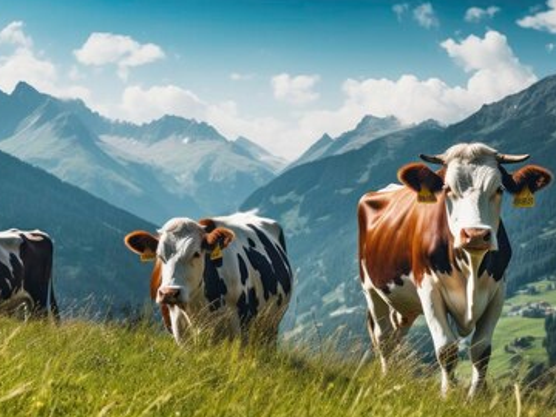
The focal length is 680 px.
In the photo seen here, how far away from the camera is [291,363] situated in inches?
291

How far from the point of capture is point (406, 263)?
8750 millimetres

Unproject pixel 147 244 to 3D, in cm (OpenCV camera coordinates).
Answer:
(-191, 53, 985)

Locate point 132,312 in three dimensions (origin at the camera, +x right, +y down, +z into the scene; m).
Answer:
(-2.39, 1.71, 11.00)

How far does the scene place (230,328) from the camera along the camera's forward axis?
31.5 feet

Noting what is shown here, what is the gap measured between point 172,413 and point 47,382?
722 mm

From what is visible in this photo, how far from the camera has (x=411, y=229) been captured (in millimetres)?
8740

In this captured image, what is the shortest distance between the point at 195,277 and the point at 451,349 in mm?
3562

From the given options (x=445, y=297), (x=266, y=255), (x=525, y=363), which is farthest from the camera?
(x=266, y=255)

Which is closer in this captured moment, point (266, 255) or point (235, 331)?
point (235, 331)

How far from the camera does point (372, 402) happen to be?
14.4 ft

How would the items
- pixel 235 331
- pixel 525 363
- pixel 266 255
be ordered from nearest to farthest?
pixel 525 363 → pixel 235 331 → pixel 266 255

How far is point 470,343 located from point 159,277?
14.6ft

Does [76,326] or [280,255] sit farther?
[280,255]

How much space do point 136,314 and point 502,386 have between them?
655 cm

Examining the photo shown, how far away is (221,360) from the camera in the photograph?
600cm

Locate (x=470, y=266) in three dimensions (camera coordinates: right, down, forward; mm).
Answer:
(2076, 629, 7363)

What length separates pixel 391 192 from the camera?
11324mm

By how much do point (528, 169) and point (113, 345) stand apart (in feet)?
16.8

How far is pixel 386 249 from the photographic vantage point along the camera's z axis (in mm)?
9454

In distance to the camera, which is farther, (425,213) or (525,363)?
(425,213)

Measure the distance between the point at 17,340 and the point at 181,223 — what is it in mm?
3180

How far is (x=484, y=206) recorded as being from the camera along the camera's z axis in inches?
278
